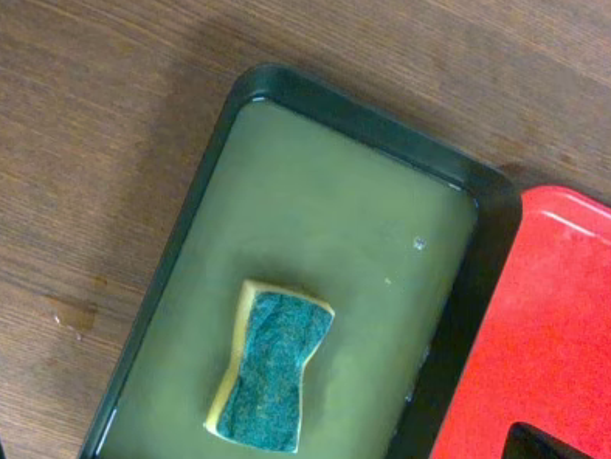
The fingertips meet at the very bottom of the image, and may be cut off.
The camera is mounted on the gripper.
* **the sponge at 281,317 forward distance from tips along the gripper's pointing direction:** 17.9 cm.
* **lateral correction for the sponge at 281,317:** Right.
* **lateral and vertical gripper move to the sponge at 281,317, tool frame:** 1.4 cm right, 7.6 cm down.
